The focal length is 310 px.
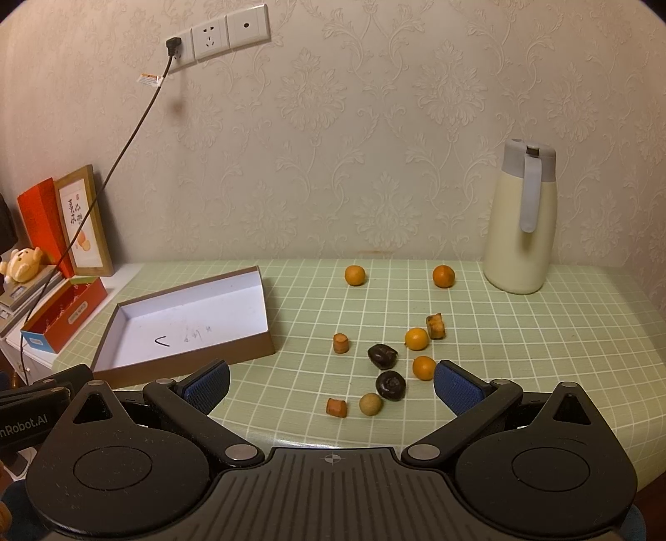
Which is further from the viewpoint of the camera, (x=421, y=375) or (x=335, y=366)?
(x=335, y=366)

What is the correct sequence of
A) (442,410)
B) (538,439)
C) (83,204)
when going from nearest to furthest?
(538,439) < (442,410) < (83,204)

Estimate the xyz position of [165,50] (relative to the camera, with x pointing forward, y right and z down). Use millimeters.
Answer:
(483, -379, -543)

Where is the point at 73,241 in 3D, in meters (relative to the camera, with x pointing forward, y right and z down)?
(0.532, -0.594, -0.105)

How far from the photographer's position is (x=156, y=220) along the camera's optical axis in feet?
2.458

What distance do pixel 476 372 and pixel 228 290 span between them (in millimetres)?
485

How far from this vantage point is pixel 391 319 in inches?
19.93

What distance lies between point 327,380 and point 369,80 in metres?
0.523

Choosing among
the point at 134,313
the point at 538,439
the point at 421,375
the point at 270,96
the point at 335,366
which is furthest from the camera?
the point at 134,313

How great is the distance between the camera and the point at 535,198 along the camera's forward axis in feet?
1.238

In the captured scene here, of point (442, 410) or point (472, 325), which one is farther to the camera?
point (472, 325)

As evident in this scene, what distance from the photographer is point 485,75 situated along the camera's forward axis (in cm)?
42.7

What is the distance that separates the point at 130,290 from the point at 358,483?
2.695 feet

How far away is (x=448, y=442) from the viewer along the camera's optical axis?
0.199 ft

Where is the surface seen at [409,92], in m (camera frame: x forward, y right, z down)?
(0.484, 0.146, -0.362)

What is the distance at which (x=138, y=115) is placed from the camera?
0.584 m

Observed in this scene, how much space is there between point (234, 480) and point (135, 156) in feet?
2.843

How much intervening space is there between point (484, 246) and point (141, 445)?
0.693 m

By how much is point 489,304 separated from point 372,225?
11.48 inches

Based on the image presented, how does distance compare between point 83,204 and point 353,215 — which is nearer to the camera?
point 353,215

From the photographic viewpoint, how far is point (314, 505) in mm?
43

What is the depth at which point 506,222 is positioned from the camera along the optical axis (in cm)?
46.2

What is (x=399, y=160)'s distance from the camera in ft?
1.848
